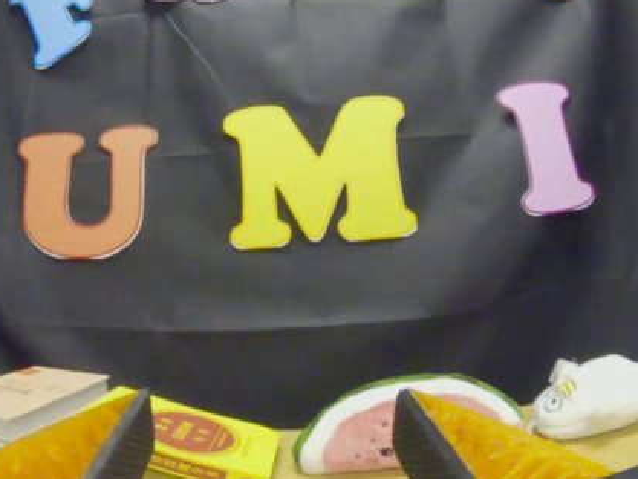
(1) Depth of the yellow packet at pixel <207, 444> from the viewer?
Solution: 0.589 m
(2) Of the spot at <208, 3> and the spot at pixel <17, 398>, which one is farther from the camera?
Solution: The spot at <208, 3>
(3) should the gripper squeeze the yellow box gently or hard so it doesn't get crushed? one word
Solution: gently
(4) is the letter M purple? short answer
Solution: no, it's yellow
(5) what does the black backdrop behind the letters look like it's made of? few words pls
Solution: thin fabric or plastic sheet
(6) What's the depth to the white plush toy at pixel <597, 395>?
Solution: 0.576 m
